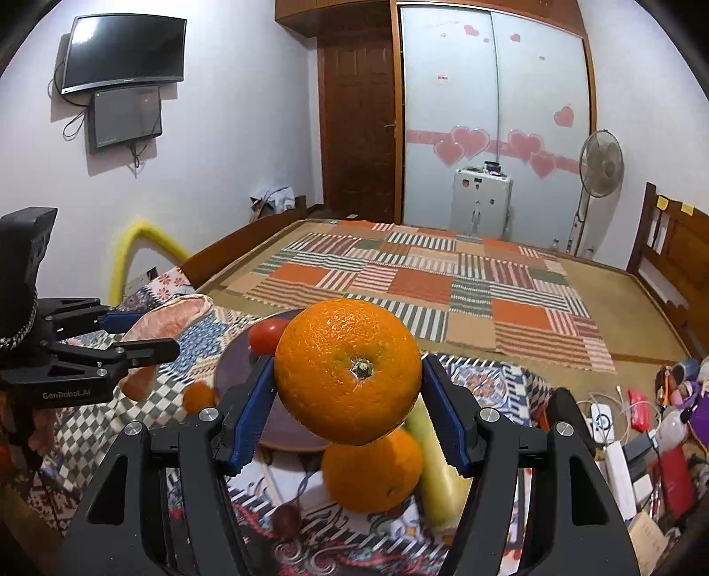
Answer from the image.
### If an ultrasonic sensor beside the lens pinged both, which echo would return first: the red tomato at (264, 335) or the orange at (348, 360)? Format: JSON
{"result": "the orange"}

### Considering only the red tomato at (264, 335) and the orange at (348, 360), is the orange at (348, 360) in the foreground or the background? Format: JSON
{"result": "the foreground"}

